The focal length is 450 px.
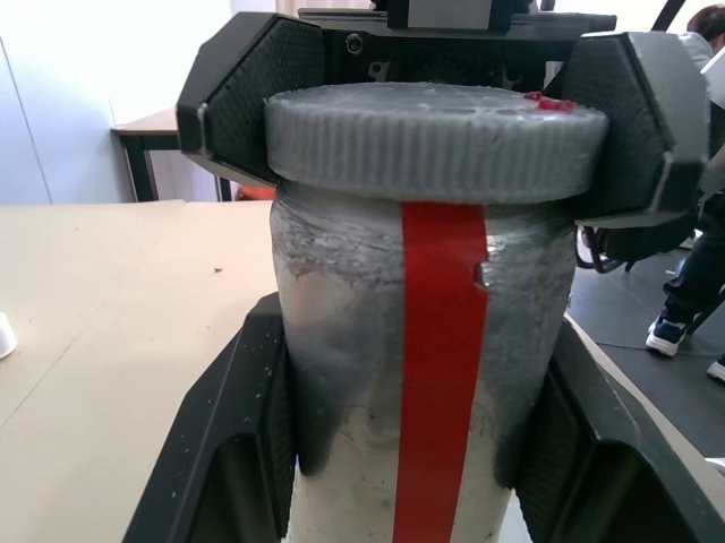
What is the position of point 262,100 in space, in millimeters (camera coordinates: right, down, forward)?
(-15, -25, 67)

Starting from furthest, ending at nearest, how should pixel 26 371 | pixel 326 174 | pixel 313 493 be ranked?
pixel 26 371, pixel 313 493, pixel 326 174

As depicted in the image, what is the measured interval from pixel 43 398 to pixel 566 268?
1.082ft

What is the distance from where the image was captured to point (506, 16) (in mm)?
101

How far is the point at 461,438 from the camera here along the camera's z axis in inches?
2.55

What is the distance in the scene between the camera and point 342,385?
64 mm

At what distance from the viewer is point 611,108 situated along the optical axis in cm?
6.2

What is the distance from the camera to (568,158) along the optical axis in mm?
56

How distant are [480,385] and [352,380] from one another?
0.02m

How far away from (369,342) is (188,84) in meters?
0.04

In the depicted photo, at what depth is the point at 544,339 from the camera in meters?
0.06

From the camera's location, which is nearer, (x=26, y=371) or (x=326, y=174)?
(x=326, y=174)

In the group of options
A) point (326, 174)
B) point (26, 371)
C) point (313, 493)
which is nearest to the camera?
point (326, 174)

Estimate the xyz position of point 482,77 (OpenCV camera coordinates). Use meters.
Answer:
(0.028, -0.044, 0.103)

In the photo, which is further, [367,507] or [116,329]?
[116,329]

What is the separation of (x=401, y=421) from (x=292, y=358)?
0.063 ft

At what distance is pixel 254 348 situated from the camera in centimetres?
7.1

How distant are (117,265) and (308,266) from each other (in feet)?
1.54

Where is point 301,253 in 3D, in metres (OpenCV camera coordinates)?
(-0.008, -0.002, 0.062)

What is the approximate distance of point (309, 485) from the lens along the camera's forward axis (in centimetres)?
7.9

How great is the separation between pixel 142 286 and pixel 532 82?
0.41 metres

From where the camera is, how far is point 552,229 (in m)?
0.06
